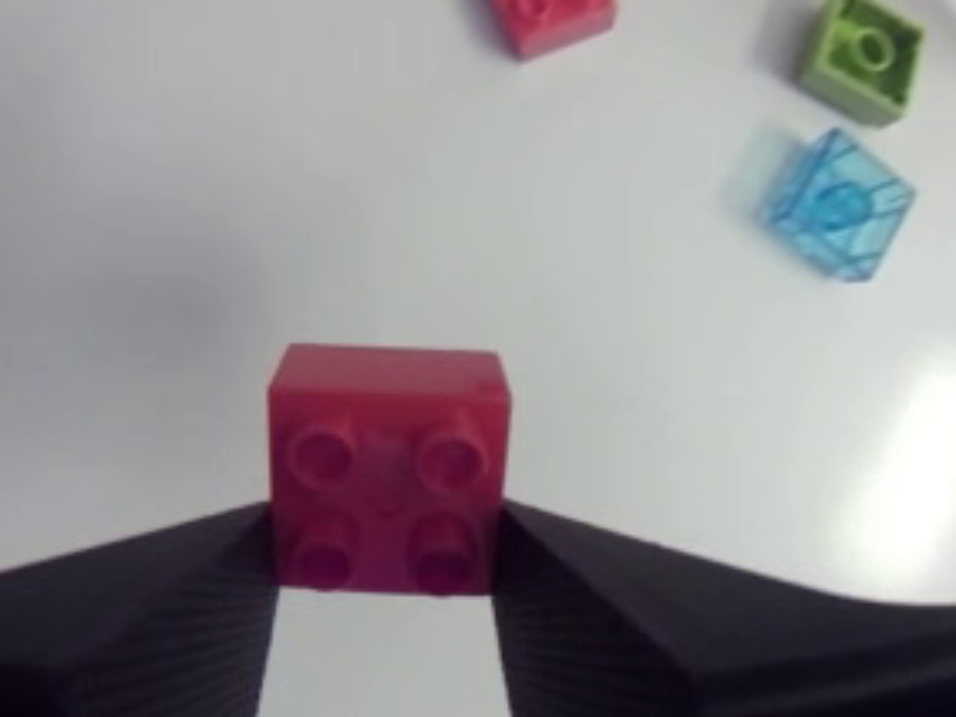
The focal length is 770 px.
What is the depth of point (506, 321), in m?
0.22
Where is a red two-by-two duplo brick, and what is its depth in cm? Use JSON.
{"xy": [395, 439], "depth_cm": 9.5}
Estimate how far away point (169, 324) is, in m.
0.24
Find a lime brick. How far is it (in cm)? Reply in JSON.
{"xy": [866, 52], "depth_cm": 18.8}
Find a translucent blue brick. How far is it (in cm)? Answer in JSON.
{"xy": [833, 203], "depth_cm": 18.6}
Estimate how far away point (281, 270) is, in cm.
23.4
